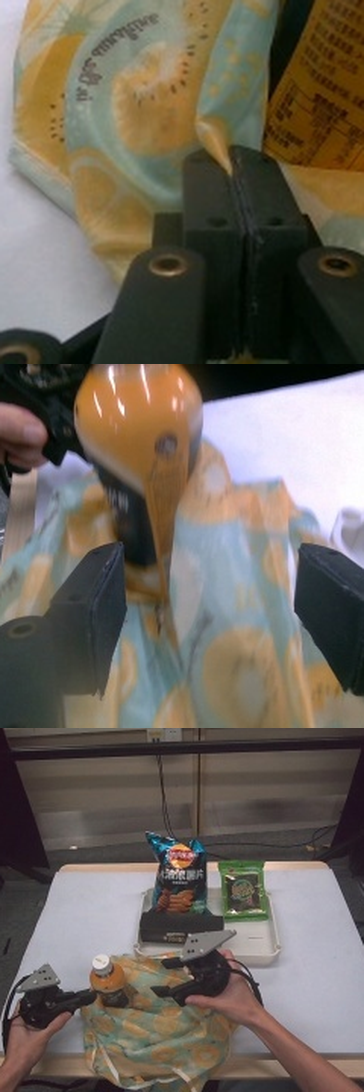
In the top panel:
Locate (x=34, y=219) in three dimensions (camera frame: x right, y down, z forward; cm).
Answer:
(-4.3, 1.1, 14.3)

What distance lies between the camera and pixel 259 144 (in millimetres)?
98

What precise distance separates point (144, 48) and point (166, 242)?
0.169 feet

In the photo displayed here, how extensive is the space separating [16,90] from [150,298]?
0.320ft

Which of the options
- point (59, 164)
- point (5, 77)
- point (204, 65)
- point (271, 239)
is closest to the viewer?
point (271, 239)

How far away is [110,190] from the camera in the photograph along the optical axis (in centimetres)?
10.9

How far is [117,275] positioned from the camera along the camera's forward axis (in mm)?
119

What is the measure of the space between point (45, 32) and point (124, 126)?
5.4cm

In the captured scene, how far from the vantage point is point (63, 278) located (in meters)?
0.14

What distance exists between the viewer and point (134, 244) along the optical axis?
0.11 metres

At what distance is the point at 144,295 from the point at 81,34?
0.09 m

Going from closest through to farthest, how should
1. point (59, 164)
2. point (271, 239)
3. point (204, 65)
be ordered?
point (271, 239)
point (204, 65)
point (59, 164)

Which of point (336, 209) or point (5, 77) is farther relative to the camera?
point (5, 77)

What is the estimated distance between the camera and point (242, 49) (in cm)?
9.2

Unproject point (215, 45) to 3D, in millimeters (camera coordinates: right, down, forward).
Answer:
(7, -28, 97)

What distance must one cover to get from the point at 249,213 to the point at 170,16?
0.06 m

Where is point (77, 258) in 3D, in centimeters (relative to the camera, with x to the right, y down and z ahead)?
(-3.0, 2.2, 14.0)

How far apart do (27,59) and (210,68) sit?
0.228 feet

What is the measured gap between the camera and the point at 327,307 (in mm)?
62

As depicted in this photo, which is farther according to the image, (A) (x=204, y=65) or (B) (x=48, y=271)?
(B) (x=48, y=271)

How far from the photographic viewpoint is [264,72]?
0.09 m

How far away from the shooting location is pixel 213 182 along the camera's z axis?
90 millimetres

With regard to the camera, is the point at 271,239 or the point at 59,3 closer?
the point at 271,239
